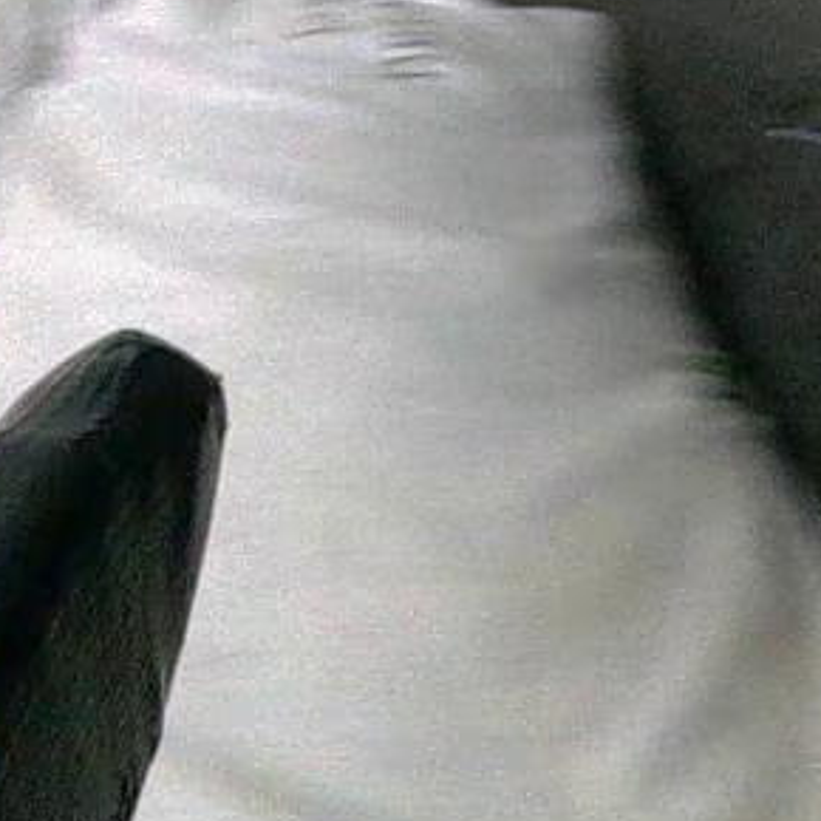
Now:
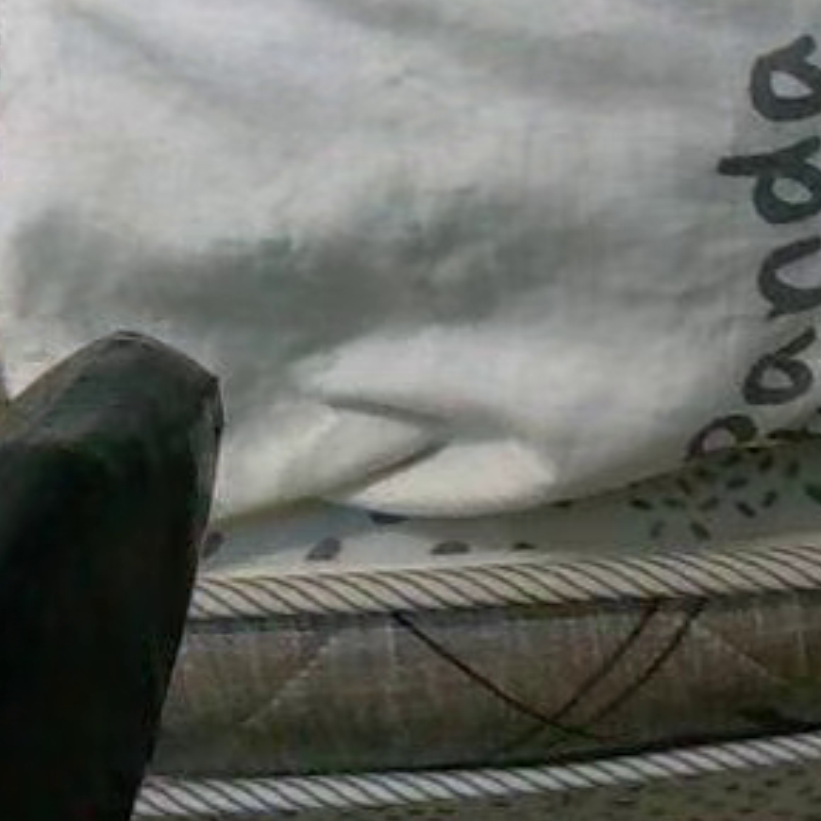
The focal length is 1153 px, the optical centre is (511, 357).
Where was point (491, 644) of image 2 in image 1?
out of view
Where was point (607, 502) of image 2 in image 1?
out of view
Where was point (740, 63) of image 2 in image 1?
out of view
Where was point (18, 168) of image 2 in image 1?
out of view
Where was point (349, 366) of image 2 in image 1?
out of view
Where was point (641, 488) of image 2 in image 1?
out of view
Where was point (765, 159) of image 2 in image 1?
out of view
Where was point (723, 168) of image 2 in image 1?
out of view
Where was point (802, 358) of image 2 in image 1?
out of view
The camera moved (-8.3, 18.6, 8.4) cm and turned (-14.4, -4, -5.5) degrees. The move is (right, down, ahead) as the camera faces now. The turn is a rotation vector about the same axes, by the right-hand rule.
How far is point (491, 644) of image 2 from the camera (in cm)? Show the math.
In image 1: out of view, so can't triangulate
Depth by eye ≈ 26.8 cm
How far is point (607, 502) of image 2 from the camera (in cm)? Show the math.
In image 1: out of view, so can't triangulate
Depth by eye ≈ 26.7 cm
